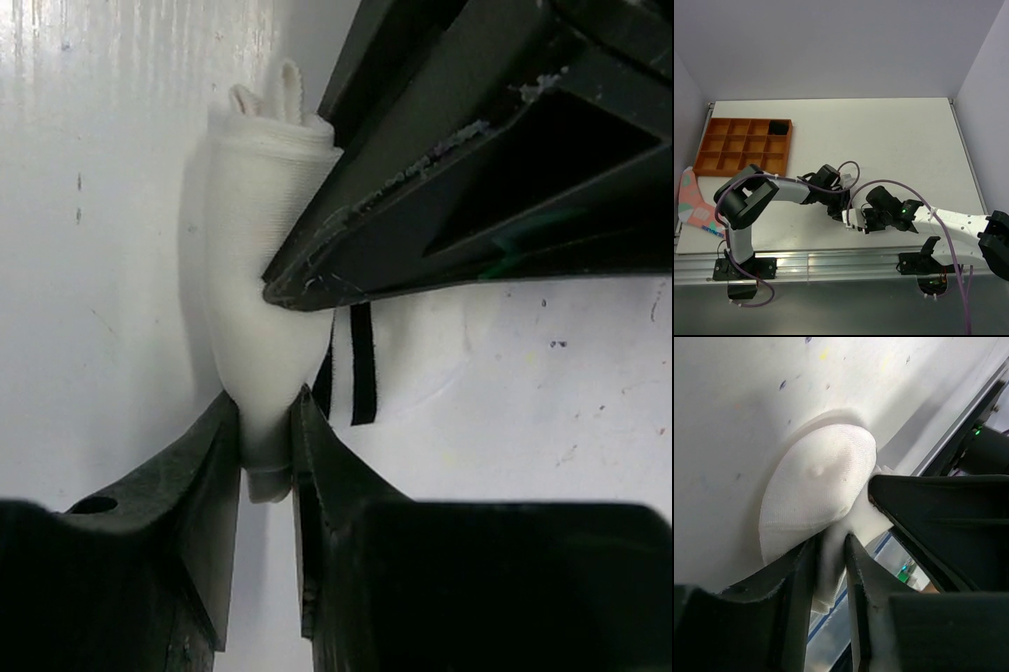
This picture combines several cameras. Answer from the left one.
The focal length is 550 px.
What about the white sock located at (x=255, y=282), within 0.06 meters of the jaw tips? Yes
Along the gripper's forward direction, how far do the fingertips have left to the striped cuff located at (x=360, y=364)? 0.014 meters
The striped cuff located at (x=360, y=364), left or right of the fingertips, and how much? Right: 0.027 meters
